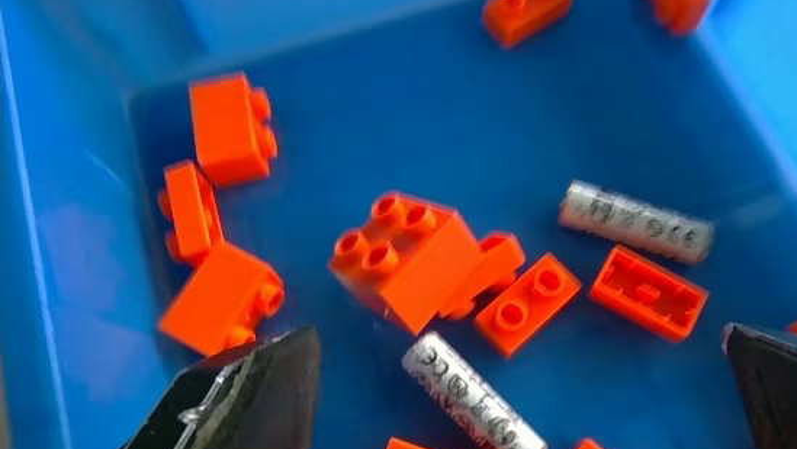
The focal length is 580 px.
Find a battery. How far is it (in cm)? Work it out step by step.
Position in the image: (450, 379)
Opposite edges: (456, 422), (491, 388)
Size in the image = sqrt((491 - 456)^2 + (422 - 388)^2) = 49 px
True size ≈ 1.3 cm
Distance from the camera = focal length * true size / size in the image = 580 * 1.3 / 49 = 15.4 cm
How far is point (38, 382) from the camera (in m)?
0.111
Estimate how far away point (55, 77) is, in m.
0.159
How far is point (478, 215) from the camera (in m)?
0.181
